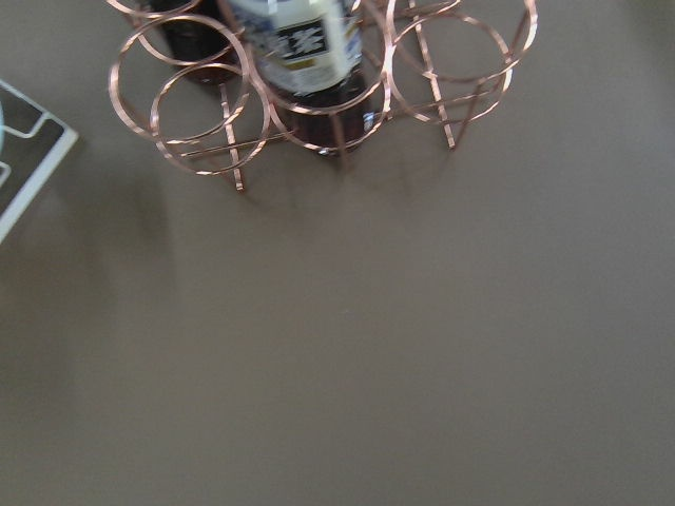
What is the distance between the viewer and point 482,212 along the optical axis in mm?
381

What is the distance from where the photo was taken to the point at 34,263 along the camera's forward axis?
0.390m

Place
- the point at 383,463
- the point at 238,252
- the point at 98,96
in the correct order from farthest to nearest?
1. the point at 98,96
2. the point at 238,252
3. the point at 383,463

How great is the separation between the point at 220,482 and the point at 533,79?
395mm

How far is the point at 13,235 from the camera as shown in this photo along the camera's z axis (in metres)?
0.395

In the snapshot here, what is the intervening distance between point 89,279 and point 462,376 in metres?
0.297

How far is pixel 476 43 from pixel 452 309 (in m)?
0.221

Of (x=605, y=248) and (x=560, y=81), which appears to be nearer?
(x=605, y=248)

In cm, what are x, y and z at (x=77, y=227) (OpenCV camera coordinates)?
(-20.9, -2.3, 39.3)

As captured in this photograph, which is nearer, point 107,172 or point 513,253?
point 513,253

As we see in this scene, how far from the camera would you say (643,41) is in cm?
40.0

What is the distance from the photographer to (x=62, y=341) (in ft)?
1.241

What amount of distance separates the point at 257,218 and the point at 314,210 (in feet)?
0.150

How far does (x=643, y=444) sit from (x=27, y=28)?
59.7 centimetres

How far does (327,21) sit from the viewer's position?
24.9cm

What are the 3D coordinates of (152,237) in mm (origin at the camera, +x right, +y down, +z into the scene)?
(-147, -14, 389)

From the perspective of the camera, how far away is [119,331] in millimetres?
378

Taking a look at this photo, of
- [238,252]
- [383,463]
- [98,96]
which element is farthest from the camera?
[98,96]

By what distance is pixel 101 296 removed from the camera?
38.3 cm

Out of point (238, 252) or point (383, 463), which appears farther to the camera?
point (238, 252)

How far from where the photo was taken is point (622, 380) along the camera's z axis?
0.357m

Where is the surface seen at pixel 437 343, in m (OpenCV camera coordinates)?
(0.074, 0.065, 0.366)

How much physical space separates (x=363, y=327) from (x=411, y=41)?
24.0 centimetres
